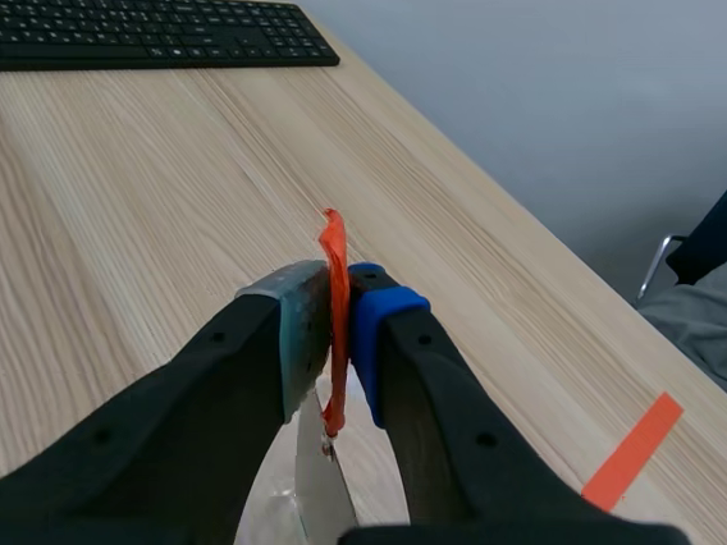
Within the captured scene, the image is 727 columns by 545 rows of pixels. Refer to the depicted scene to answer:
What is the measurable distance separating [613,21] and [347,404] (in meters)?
0.64

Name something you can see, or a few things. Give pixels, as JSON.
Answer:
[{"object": "orange strip", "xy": [335, 238]}]

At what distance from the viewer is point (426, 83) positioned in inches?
28.73

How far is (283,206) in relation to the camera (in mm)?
399

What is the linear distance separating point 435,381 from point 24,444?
23.9cm

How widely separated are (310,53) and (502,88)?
313 millimetres

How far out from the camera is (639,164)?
0.79 metres

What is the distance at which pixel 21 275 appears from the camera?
29.0cm

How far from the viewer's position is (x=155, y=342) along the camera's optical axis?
290mm

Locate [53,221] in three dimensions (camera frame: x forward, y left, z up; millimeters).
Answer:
(321, 196, 32)

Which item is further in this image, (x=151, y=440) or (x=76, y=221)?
(x=76, y=221)

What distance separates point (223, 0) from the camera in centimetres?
56.1

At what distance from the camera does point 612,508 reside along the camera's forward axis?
0.31 m

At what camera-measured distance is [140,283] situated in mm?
312

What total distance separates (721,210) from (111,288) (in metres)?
0.80

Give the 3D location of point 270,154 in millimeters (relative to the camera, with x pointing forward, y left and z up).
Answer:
(436, 80, 103)

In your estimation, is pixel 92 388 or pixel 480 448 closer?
pixel 480 448

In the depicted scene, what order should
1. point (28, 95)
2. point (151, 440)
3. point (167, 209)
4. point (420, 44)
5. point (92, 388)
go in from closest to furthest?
point (151, 440) < point (92, 388) < point (167, 209) < point (28, 95) < point (420, 44)
